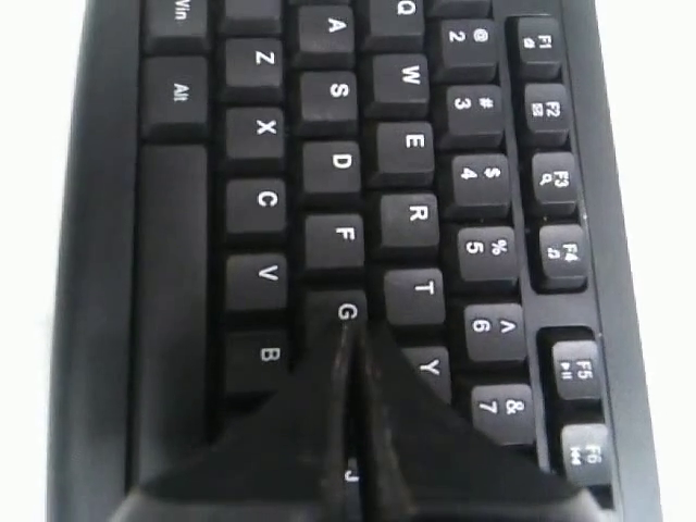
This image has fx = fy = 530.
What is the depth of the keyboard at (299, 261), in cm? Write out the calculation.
Real size ≈ 14.4 cm
Endpoints: (61, 261), (628, 261)
Size in pixels = 628 − 61 = 567 px
Distance from the camera = focal length × real size / size in pixels = 530 × 14.4 / 567 = 13.5 cm
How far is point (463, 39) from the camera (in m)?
0.143
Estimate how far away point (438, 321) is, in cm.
13.0
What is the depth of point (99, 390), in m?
0.127
